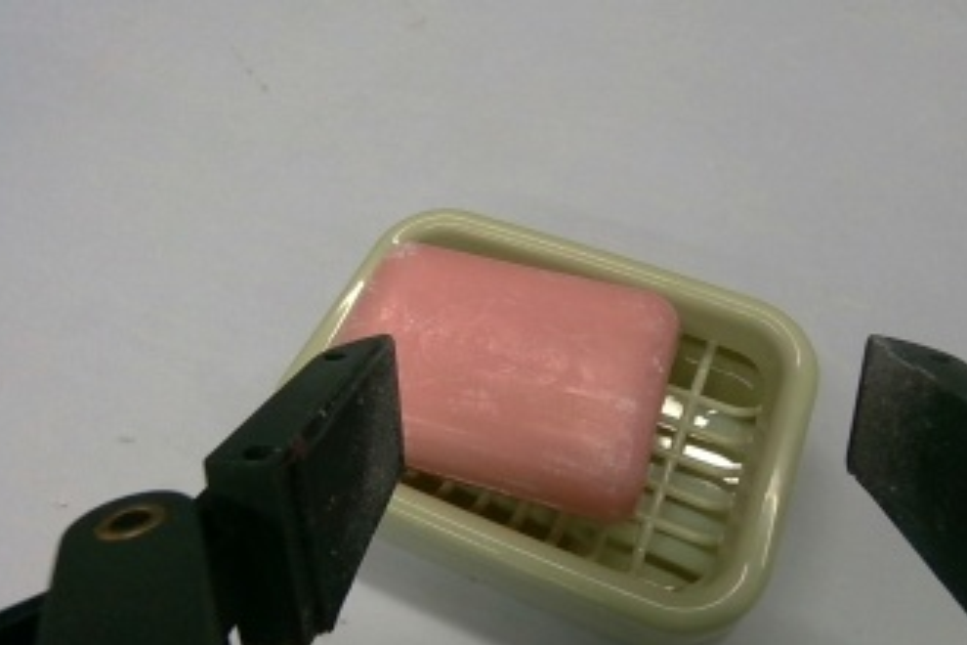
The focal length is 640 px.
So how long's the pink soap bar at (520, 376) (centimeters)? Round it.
8 centimeters.
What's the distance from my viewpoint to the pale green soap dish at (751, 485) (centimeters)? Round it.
14 centimeters.
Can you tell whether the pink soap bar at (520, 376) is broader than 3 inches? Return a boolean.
False
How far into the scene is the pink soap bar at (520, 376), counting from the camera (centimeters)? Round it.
14 centimeters.
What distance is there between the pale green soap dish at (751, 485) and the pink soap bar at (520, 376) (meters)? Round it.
0.06 meters.
